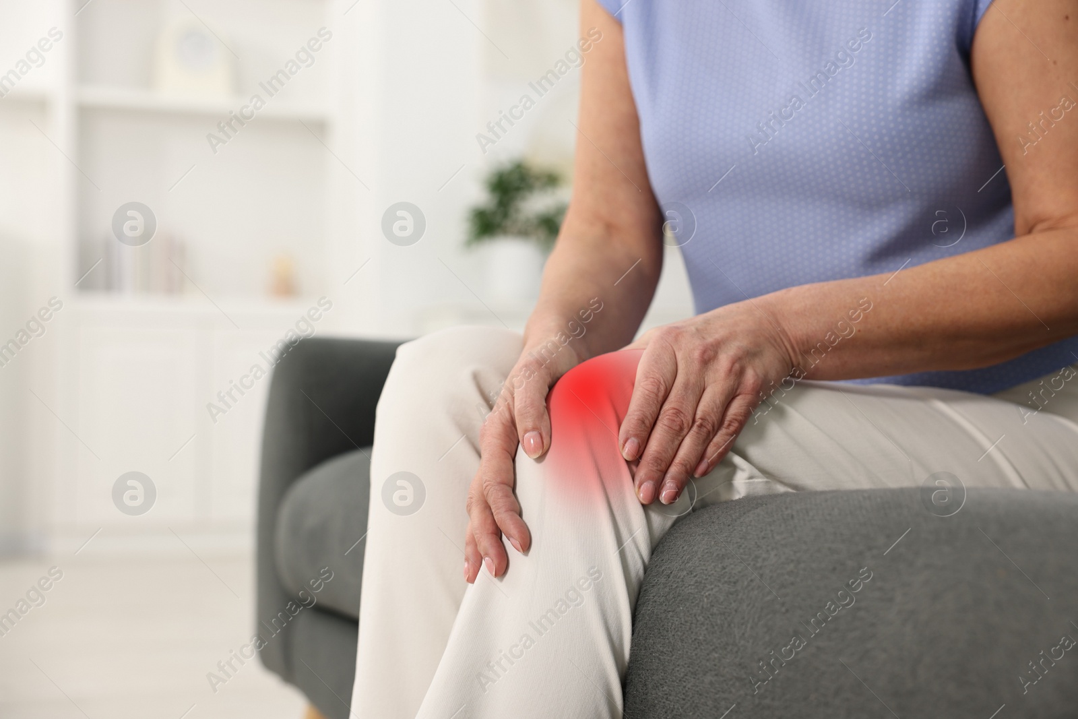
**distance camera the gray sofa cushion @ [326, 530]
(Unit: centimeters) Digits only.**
141.5

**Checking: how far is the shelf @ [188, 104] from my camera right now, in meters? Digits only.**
3.091

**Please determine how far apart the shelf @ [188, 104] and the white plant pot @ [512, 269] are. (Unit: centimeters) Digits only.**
106.0

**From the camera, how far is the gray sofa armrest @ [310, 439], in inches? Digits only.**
62.9

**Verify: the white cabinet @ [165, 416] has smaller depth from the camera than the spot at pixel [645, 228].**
No

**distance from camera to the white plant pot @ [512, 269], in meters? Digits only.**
2.620

